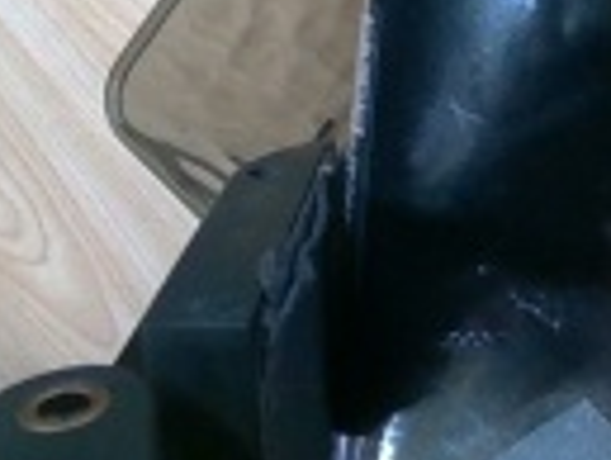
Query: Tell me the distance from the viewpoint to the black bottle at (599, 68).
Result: 0.077 m.
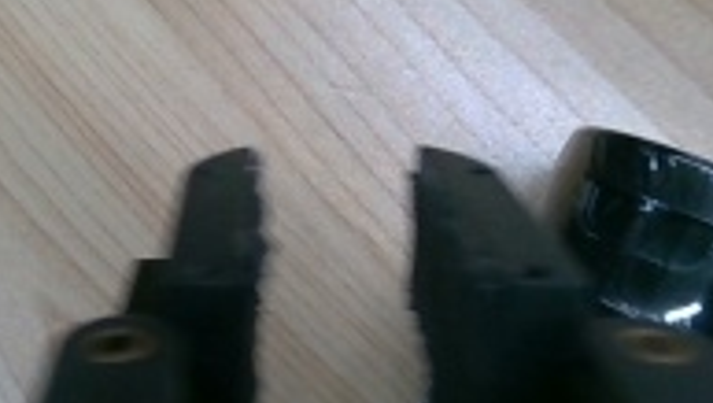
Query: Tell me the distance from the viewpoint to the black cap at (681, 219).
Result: 0.091 m.
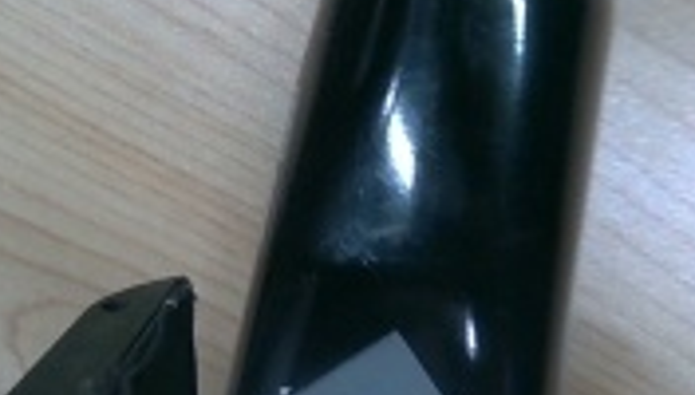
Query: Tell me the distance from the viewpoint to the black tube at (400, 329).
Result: 0.100 m.
